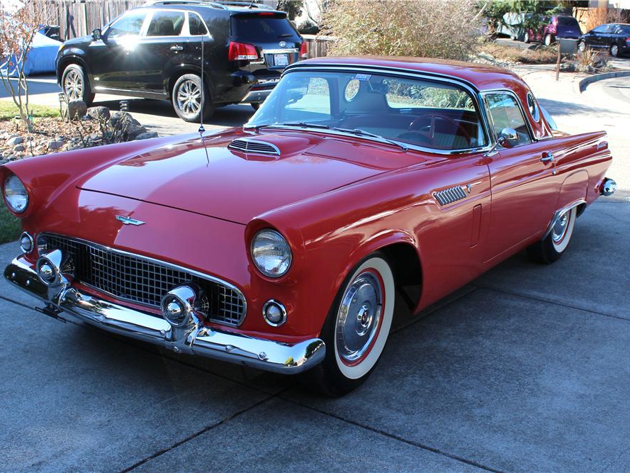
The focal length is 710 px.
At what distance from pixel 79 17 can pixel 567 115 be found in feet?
46.4

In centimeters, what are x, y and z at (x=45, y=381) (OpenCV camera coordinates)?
(-133, 71, 350)

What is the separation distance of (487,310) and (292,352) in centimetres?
212

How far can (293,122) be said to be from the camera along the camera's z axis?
4658mm

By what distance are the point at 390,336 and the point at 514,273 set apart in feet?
6.01

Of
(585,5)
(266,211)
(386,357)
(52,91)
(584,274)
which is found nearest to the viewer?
(266,211)

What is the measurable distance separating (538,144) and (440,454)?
9.30 ft

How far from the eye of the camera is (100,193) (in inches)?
144

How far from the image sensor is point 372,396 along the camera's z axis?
138 inches

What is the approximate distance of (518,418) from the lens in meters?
3.37

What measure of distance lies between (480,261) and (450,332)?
0.47m

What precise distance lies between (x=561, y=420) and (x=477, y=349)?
2.62 ft

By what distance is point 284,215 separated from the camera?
9.83 feet

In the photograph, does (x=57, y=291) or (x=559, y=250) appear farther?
(x=559, y=250)

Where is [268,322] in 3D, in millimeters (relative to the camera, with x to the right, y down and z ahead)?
(-198, 369, 3071)

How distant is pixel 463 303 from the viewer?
484 cm

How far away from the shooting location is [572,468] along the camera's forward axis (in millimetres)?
3003

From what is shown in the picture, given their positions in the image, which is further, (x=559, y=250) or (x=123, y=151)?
(x=559, y=250)

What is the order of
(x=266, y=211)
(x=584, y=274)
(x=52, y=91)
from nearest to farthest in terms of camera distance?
(x=266, y=211) → (x=584, y=274) → (x=52, y=91)

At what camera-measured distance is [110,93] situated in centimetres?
1149

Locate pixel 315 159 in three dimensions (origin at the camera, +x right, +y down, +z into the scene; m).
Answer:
(0.00, -0.42, 3.92)

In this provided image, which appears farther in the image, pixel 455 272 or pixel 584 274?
pixel 584 274

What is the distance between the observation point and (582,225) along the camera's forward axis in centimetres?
690
